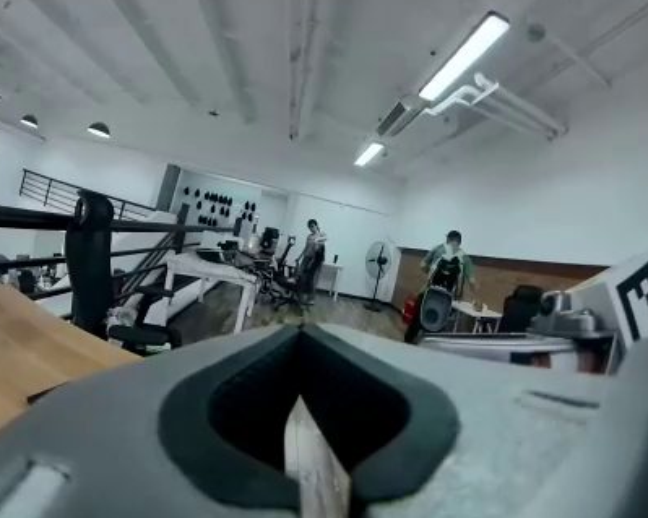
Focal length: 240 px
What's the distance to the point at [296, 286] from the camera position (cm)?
396.8 cm.
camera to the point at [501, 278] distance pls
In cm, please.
285.3 cm.
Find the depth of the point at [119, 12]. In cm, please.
153.0 cm.
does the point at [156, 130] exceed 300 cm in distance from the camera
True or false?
True.
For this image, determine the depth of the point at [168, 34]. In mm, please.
2303 mm.
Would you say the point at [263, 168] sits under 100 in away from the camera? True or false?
False.
